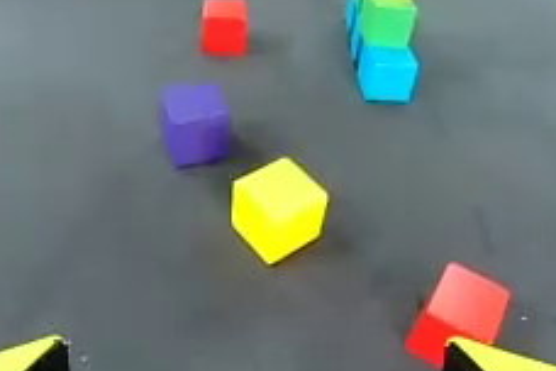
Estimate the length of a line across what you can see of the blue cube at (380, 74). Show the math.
Physical span ≈ 3.9 cm
Edge pixels: (357, 74), (418, 74)
Apparent span = 418 − 357 = 61 px
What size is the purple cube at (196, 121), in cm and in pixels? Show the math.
Physical span ≈ 4.2 cm
Edge pixels: (196, 84), (196, 164)
Apparent span = 164 − 84 = 80 px
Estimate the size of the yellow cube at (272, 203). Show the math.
Physical span ≈ 4.1 cm
Edge pixels: (246, 177), (310, 241)
Apparent span = √((310 − 246)² + (241 − 177)²) = 91 px
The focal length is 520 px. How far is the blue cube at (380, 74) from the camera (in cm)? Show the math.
Distance = focal length × physical span ÷ apparent span = 520 × 3.9 ÷ 61 = 33.2 cm
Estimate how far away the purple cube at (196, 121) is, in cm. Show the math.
Distance = focal length × physical span ÷ apparent span = 520 × 4.2 ÷ 80 = 27.3 cm
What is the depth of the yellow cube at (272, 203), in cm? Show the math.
Distance = focal length × physical span ÷ apparent span = 520 × 4.1 ÷ 91 = 23.4 cm
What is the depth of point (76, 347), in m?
0.189
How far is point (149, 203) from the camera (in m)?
0.250
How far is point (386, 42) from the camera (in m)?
0.320
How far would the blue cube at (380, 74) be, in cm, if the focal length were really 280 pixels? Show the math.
Distance = focal length × physical span ÷ apparent span = 280 × 3.9 ÷ 61 = 17.9 cm
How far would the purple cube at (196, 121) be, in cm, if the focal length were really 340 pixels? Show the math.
Distance = focal length × physical span ÷ apparent span = 340 × 4.2 ÷ 80 = 17.9 cm
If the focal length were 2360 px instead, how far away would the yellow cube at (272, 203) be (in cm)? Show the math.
Distance = focal length × physical span ÷ apparent span = 2360 × 4.1 ÷ 91 = 106.3 cm
